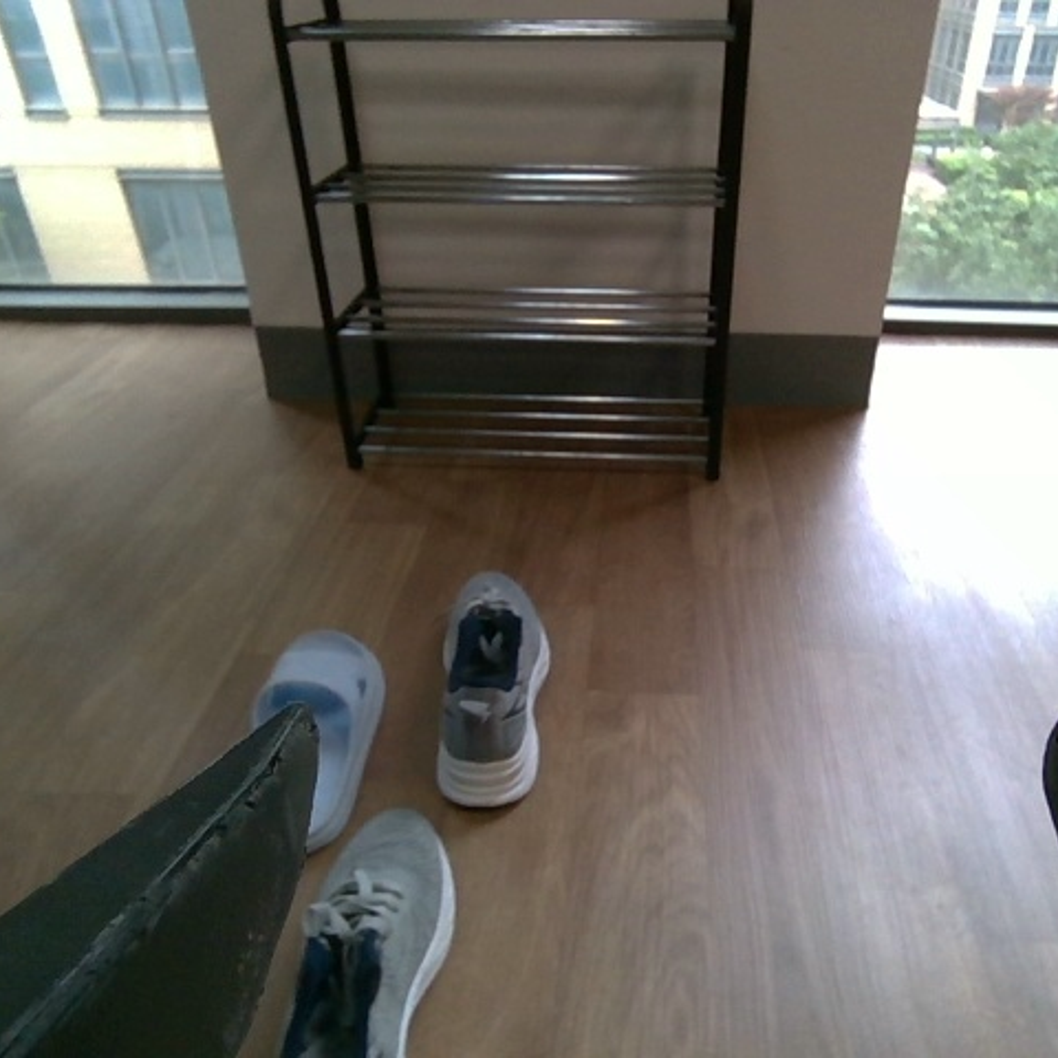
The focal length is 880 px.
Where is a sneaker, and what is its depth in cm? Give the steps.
Pixel: (378, 926)
Edge pixels: (305, 926), (446, 951)
Size in pixels = √((446 - 305)² + (951 - 926)²) = 143 px
Physical size ≈ 9.1 cm
Distance = focal length · physical size / size in pixels = 880 · 9.1 / 143 = 56.0 cm
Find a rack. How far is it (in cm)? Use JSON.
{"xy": [406, 417], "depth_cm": 131.8}
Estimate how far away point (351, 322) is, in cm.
128.7
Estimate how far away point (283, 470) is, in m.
1.184
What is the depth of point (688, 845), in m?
0.692
